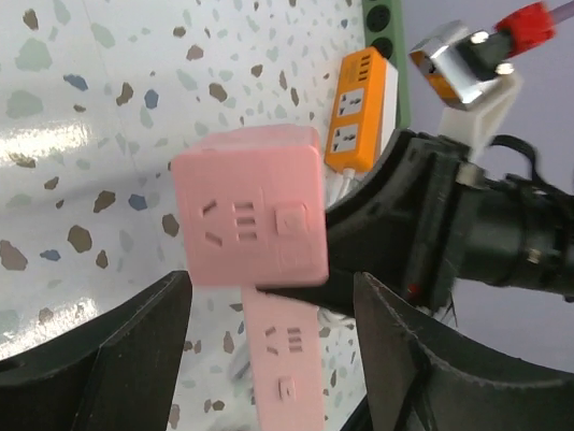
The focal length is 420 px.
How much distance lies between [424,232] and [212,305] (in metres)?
0.216

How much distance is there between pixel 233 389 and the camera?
0.375 meters

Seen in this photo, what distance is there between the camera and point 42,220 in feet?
0.856

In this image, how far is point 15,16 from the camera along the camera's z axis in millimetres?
254

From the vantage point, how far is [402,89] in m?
0.578

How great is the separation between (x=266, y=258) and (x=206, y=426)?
0.805ft

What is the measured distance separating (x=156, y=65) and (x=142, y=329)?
0.278m

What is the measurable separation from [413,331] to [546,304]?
749 mm

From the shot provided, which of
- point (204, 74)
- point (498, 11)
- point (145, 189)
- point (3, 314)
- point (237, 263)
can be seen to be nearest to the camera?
point (237, 263)

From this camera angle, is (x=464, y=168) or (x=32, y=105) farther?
(x=32, y=105)

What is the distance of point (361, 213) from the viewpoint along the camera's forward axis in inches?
8.58

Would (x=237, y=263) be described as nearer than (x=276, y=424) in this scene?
Yes

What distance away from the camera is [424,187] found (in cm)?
19.9

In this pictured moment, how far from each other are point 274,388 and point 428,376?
0.693 ft

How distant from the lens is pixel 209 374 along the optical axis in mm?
354

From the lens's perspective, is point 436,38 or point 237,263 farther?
point 436,38

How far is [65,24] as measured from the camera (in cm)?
27.6

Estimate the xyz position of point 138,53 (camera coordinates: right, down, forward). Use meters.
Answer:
(-0.113, -0.123, 0.317)

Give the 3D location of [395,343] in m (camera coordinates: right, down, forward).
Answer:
(0.024, 0.028, 0.091)

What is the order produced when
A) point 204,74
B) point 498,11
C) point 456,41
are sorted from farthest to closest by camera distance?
1. point 498,11
2. point 204,74
3. point 456,41

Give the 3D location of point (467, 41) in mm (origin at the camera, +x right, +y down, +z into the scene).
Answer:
(85, -82, 194)

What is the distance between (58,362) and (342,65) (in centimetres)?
52.5

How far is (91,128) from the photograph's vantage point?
28.7 cm
